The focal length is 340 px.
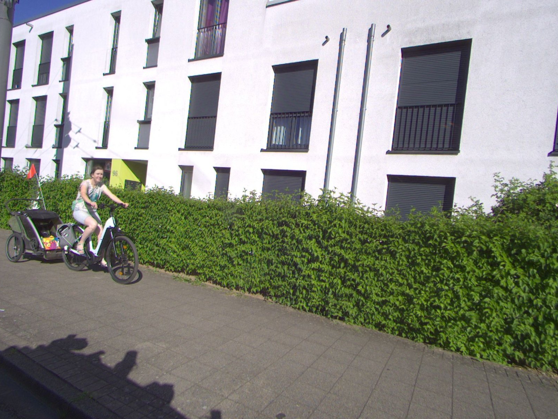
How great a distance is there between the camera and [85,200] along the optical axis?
562 centimetres

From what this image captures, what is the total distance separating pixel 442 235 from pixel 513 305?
101cm

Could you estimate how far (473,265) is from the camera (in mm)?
3923

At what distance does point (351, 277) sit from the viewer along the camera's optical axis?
4652mm

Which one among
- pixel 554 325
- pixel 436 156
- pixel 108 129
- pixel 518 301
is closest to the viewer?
pixel 554 325

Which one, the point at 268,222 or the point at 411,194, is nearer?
the point at 268,222

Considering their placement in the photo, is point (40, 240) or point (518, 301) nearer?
point (518, 301)

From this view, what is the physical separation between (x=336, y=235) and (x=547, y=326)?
2452 millimetres

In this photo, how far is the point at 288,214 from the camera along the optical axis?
526 centimetres

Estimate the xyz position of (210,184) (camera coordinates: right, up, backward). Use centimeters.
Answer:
(-216, 73, -1071)

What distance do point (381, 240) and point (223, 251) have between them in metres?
2.70

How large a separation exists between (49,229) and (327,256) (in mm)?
5454

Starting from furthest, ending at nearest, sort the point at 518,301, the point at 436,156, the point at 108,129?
the point at 108,129 > the point at 436,156 > the point at 518,301

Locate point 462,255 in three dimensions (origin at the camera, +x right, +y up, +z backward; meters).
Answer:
(2.14, -0.52, -4.04)

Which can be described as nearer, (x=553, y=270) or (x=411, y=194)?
(x=553, y=270)

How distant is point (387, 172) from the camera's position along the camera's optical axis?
8.09 metres

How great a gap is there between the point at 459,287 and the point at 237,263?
3.23m

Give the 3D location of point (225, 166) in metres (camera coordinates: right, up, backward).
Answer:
(-1.64, 1.24, -10.42)

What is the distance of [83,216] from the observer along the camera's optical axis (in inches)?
223

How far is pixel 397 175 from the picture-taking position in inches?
317

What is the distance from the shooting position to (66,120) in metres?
14.8

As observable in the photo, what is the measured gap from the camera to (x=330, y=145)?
8.83 metres

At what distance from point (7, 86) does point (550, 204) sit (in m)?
13.0
